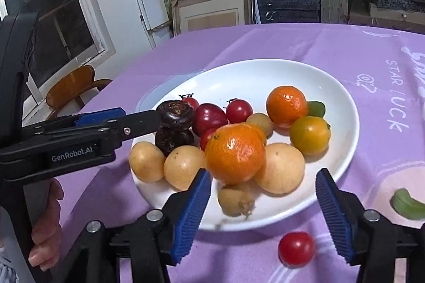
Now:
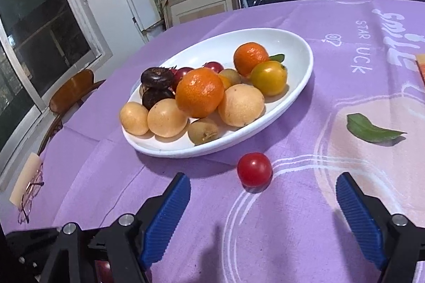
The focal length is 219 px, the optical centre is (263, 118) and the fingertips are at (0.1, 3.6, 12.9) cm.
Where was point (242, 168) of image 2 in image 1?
[283, 248]
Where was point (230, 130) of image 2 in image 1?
[265, 194]
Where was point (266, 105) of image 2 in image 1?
[305, 168]
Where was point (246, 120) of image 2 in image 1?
[286, 189]
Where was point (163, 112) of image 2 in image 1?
[184, 164]
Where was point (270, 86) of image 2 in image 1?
[312, 147]
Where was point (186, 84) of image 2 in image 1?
[221, 148]
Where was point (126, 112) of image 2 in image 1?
[138, 158]
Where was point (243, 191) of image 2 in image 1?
[280, 266]
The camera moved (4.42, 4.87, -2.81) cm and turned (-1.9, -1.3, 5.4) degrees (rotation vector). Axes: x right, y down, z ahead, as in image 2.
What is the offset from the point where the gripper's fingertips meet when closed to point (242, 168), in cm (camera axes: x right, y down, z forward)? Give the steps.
In image 1: (283, 248)
Lens distortion: too large to triangulate
Estimated depth ≈ 16.5 cm
Right of the camera = (x − centre x) × depth / focal length = (242 − 263) × 16.5 / 219 = -1.6 cm
Down from the camera = (y − centre y) × depth / focal length = (168 − 118) × 16.5 / 219 = 3.8 cm
From the fingertips = (right, down, depth) − fingertips = (-1.6, 3.8, 16.5) − (0.1, 3.6, 12.9) = (-1.7, 0.2, 3.6) cm
Would closing now pinch that exact spot? no
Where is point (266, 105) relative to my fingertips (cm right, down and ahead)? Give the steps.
In image 1: (305, 168)
Lens distortion: small
With the camera's turn undone = (305, 168) rotated by (1.9, 1.3, -5.4) degrees = (314, 156)
Disparity in y = 156 − 105 = 51 px
Pixels from centre = 156 − 118 = 38 px
Depth = (focal length × move down − pixels from centre × move ahead) / disparity = (219 × 4.87 − 38 × (-2.81)) / 51 = (1066.53 − (-106.78)) / 51 = 1173.31 / 51 = 23.0 cm
Right of the camera = (x − centre x) × depth / focal length = (266 − 263) × 23.0 / 219 = 0.3 cm
Down from the camera = (y − centre y) × depth / focal length = (105 − 118) × 23.0 / 219 = -1.4 cm
From the fingertips = (right, down, depth) − fingertips = (0.3, -1.4, 23.0) − (0.1, 3.6, 12.9) = (0.2, -5.0, 10.1) cm
Would closing now pinch that exact spot? no
